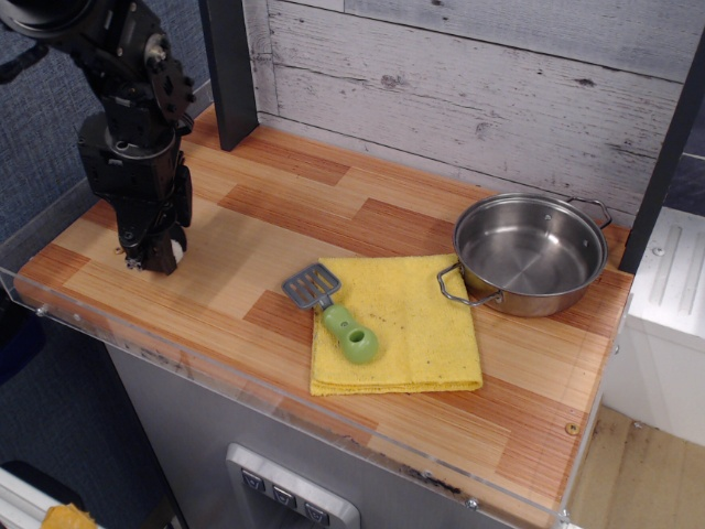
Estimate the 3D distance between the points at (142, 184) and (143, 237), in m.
0.034
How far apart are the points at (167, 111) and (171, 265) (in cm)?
12.5
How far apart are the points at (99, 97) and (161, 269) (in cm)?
13.2
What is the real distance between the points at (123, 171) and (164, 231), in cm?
4.8
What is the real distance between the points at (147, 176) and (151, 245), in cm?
4.6
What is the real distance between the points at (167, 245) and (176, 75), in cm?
11.8
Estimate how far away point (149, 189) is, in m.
0.420
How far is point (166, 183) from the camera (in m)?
0.432
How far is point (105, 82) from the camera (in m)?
0.382
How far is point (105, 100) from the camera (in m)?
0.371
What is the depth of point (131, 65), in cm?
33.1
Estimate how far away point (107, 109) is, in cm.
37.6
